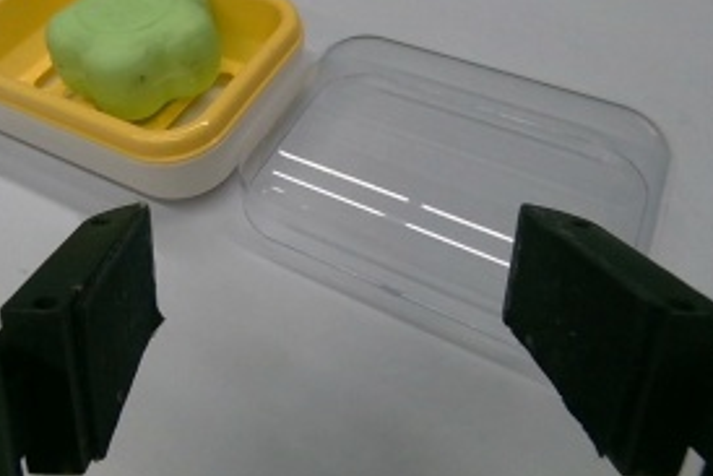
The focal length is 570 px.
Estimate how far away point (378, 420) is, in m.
0.16
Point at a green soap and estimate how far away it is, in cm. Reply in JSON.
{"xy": [134, 40], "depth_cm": 19.7}
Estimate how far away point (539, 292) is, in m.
0.09
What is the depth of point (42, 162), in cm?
22.8
